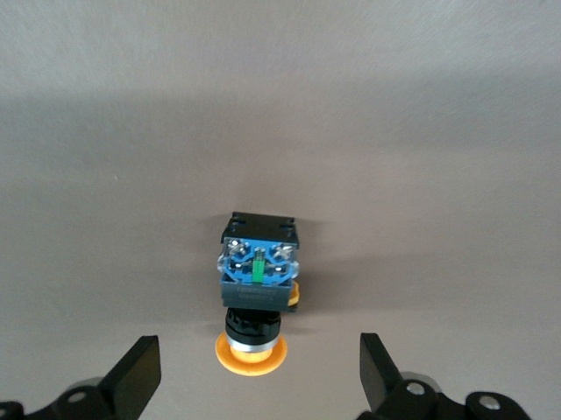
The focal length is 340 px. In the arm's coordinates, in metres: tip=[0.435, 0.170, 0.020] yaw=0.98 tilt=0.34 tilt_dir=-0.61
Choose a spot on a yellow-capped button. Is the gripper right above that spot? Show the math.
Yellow-capped button: at (252, 354)
Going straight down, the gripper lands at: (262, 333)
Offset right in the picture ≈ -0.005 m
Offset up in the picture ≈ -0.014 m
Picture right, in the arm's axes = (cos(yaw), sin(yaw)) = (cos(0.98), sin(0.98)) = (0.557, 0.830)
Picture up, in the arm's axes = (-sin(yaw), cos(yaw)) = (-0.830, 0.557)
Move = offset right * picture right + offset up * picture up = -0.005 * (0.557, 0.830) + (-0.014) * (-0.830, 0.557) = (0.009, -0.012) m
Target = tip + move = (0.435, 0.170) + (0.009, -0.012) = (0.444, 0.158) m
Length of the move = sqrt(0.009^2 + (-0.012)^2) = 0.015 m
Lined up (within 0.02 m)? 0.015 < 0.02, so yes
